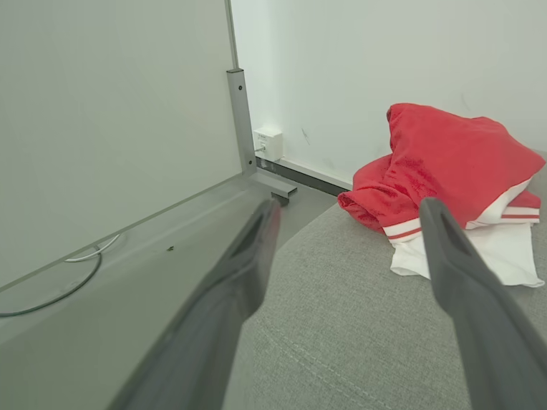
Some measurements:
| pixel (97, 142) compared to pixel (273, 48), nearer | Pixel (97, 142) |
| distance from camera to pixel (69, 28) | 0.688 m |
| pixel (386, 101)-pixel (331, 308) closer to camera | Pixel (331, 308) |
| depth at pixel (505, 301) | 0.064 m |
